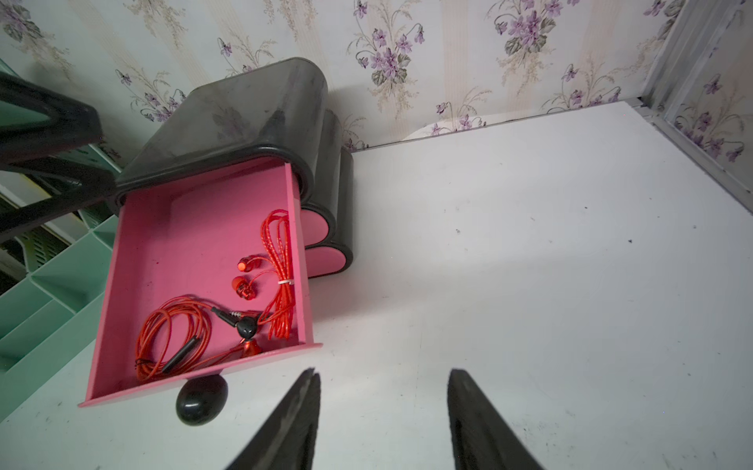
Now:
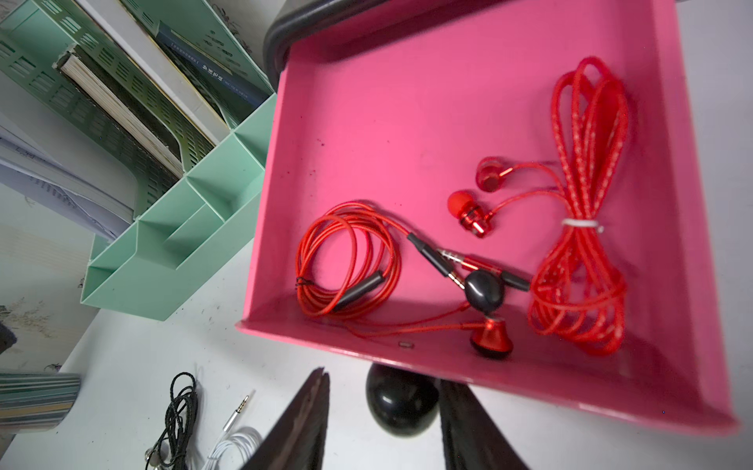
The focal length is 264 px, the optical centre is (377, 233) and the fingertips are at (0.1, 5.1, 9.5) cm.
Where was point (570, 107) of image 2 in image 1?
[274, 231]
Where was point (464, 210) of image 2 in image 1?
[238, 285]
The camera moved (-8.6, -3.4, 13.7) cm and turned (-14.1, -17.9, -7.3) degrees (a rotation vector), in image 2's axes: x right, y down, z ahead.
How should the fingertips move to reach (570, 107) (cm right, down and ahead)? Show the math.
Match in image 1: (274, 231)
Lens distortion: small
Corrected for the turn = (274, 231) rotated by (14.1, 17.9, 7.3) degrees = (365, 159)
Shift in x = 365 - 570 = -205 px
Pixels from centre = 365 - 377 = -12 px
Depth = (focal length × move right - pixels from centre × move ahead) / shift = (264 × (-8.6) - (-12) × 13.7) / (-205) = (-2270.4 - (-164.4)) / (-205) = -2106 / (-205) = 10.3 cm
Right of the camera ≈ 7.5 cm
Down from the camera ≈ -4.6 cm
From the fingertips = (right, down, depth) - fingertips = (7.5, -4.6, 10.3) - (0.1, 5.1, 9.5) = (7.4, -9.7, 0.8) cm
If I closed now, would that point be between the fingertips? no
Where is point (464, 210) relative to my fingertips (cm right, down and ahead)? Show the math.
Match in image 1: (238, 285)
Lens distortion: small
Corrected for the turn = (238, 285) rotated by (14.1, 17.9, 7.3) degrees = (331, 206)
Shift in x = 331 - 464 = -133 px
Pixels from centre = 331 - 377 = -46 px
Depth = (focal length × move right - pixels from centre × move ahead) / shift = (264 × (-8.6) - (-46) × 13.7) / (-133) = (-2270.4 - (-630.2)) / (-133) = -1640.2 / (-133) = 12.3 cm
Right of the camera = (x - centre x) × depth / focal length = (464 - 377) × 12.3 / 264 = 4.1 cm
Down from the camera = (y - centre y) × depth / focal length = (210 - 233) × 12.3 / 264 = -1.1 cm
From the fingertips = (right, down, depth) - fingertips = (4.1, -1.1, 12.3) - (0.1, 5.1, 9.5) = (4.0, -6.2, 2.8) cm
If I closed now, would that point be between the fingertips? no
